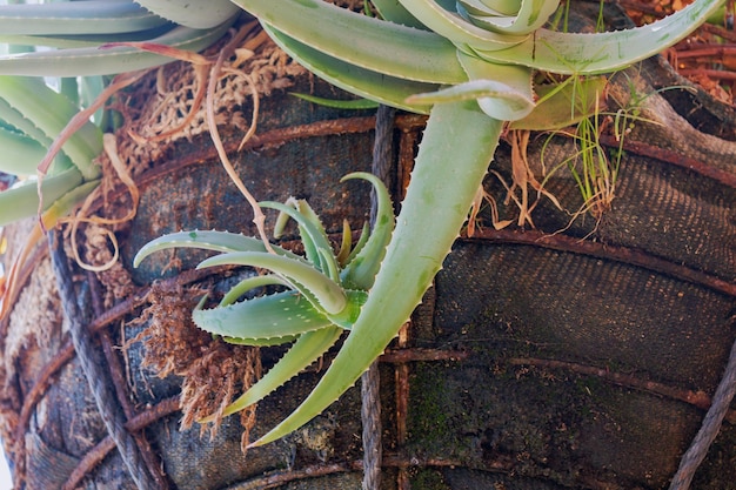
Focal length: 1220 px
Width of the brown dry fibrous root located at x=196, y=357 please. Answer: 74 mm
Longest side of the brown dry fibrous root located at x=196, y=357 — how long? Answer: 181 mm
